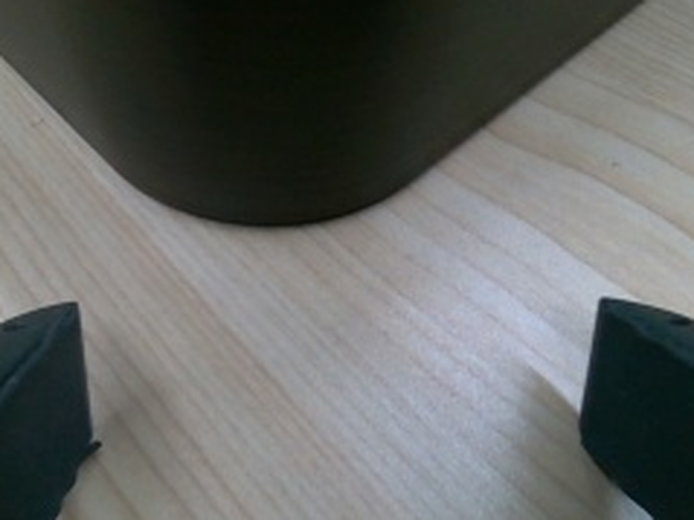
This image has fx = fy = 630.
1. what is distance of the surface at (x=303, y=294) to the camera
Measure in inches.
About 4.5 in
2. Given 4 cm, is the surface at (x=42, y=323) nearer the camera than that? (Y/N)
N
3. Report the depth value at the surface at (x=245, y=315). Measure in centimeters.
About 11.1 cm
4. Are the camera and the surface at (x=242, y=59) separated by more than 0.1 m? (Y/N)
N
